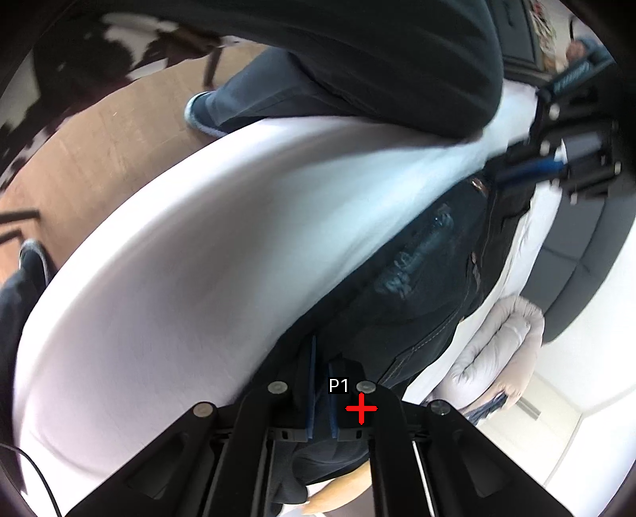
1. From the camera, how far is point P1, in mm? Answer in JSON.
{"result_mm": 69}
